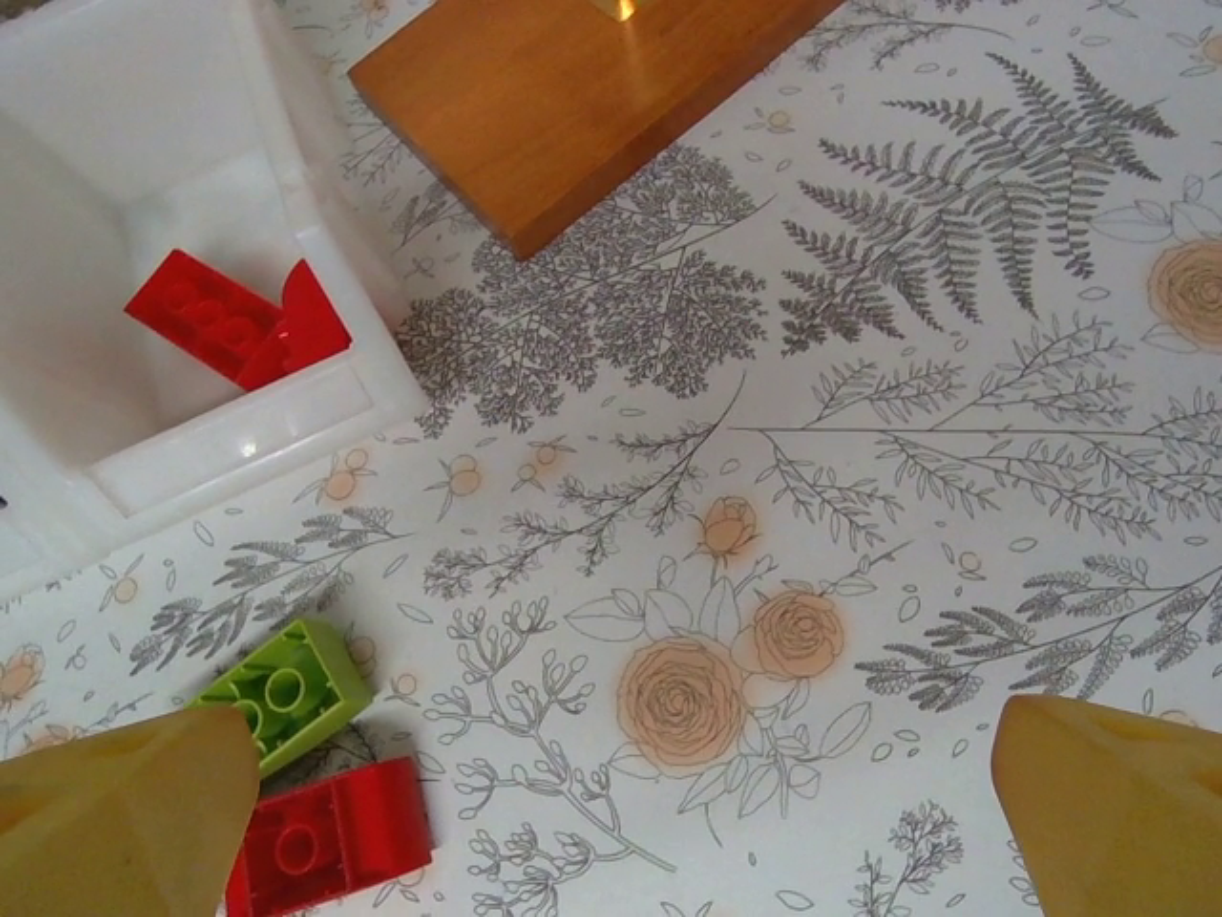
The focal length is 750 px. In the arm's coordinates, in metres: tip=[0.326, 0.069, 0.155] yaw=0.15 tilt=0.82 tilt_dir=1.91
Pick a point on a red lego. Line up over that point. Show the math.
Red lego: at (350, 831)
Where the gripper would land: (716, 740)
Offset right in the picture ~ -0.105 m
Offset up in the picture ~ -0.024 m
Picture right, in the arm's axes = (cos(yaw), sin(yaw)) = (cos(0.15), sin(0.15)) = (0.989, 0.149)
Picture up, in the arm's axes = (-sin(yaw), cos(yaw)) = (-0.149, 0.989)
Move = offset right * picture right + offset up * picture up = -0.105 * (0.989, 0.149) + (-0.024) * (-0.149, 0.989) = (-0.100, -0.039) m
New position = tip + move = (0.326, 0.069) + (-0.100, -0.039) = (0.226, 0.030) m
Length of the move = sqrt((-0.100)**2 + (-0.039)**2) = 0.107 m
Already lined up (within 0.02 m)? 0.107 >= 0.02, so no
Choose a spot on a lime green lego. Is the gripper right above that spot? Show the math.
Lime green lego: at (298, 688)
Where the gripper would land: (716, 740)
Offset right in the picture ~ -0.132 m
Offset up in the picture ~ 0.017 m
Picture right, in the arm's axes = (cos(yaw), sin(yaw)) = (cos(0.15), sin(0.15)) = (0.989, 0.149)
Picture up, in the arm's axes = (-sin(yaw), cos(yaw)) = (-0.149, 0.989)
Move = offset right * picture right + offset up * picture up = -0.132 * (0.989, 0.149) + 0.017 * (-0.149, 0.989) = (-0.133, -0.003) m
New position = tip + move = (0.326, 0.069) + (-0.133, -0.003) = (0.193, 0.066) m
Length of the move = sqrt((-0.133)**2 + (-0.003)**2) = 0.133 m
Lined up (within 0.02 m)? 0.133 >= 0.02, so no
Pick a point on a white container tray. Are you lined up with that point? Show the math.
White container tray: at (167, 125)
Where the gripper would land: (716, 740)
Offset right in the picture ~ -0.205 m
Offset up in the picture ~ 0.236 m
Picture right, in the arm's axes = (cos(yaw), sin(yaw)) = (cos(0.15), sin(0.15)) = (0.989, 0.149)
Picture up, in the arm's axes = (-sin(yaw), cos(yaw)) = (-0.149, 0.989)
Move = offset right * picture right + offset up * picture up = -0.205 * (0.989, 0.149) + 0.236 * (-0.149, 0.989) = (-0.238, 0.203) m
New position = tip + move = (0.326, 0.069) + (-0.238, 0.203) = (0.088, 0.272) m
Length of the move = sqrt((-0.238)**2 + 0.203**2) = 0.313 m
Lined up (within 0.02 m)? 0.313 >= 0.02, so no
